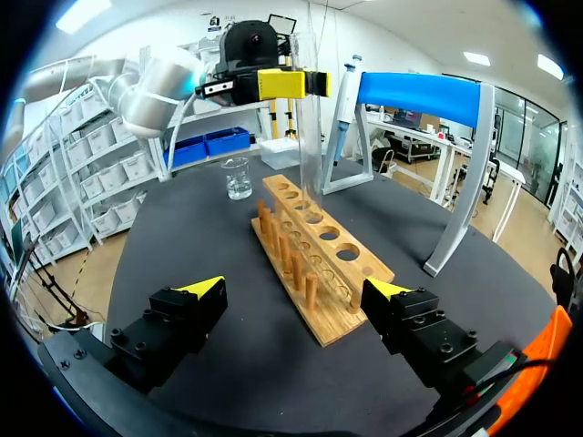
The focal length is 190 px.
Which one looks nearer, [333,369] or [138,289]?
[333,369]

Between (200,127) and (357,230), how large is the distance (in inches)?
87.35

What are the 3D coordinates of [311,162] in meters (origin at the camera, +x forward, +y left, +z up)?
(0.168, -0.014, 0.045)

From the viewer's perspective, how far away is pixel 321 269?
0.24m

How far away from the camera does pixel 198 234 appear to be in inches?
13.05

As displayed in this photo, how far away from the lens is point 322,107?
241.6cm

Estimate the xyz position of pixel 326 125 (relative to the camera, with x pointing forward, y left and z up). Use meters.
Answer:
(2.582, -0.457, 1.273)

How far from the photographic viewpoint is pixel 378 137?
283.7 centimetres

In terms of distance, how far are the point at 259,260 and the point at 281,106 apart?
230.8 cm

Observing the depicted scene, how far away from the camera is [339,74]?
7.360 feet

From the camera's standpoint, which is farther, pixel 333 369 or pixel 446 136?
pixel 446 136

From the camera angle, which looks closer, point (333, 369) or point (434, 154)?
point (333, 369)

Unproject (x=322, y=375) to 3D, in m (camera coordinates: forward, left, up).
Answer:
(0.134, -0.027, -0.158)

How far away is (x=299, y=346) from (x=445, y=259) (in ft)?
0.73

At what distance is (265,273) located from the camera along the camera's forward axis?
25.3 cm

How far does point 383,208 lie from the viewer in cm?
36.8

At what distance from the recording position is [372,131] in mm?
2874

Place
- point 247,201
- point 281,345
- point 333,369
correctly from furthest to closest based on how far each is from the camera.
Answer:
1. point 247,201
2. point 281,345
3. point 333,369

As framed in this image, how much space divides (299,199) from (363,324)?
17.1cm

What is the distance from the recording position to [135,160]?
1270 mm

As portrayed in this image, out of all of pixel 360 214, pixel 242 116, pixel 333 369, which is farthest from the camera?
pixel 242 116

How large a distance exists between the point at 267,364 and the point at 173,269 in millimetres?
209

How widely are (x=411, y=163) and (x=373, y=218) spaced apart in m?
3.19
